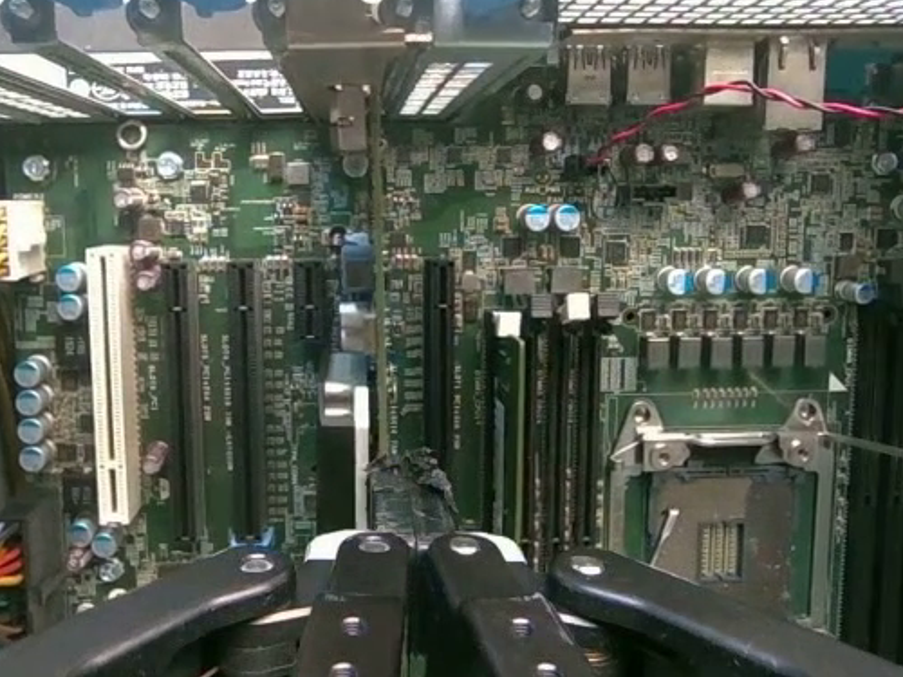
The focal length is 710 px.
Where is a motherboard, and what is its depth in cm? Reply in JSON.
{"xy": [607, 343], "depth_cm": 23.0}
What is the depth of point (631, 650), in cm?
8.9
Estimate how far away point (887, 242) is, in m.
0.230
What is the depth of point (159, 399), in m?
0.229
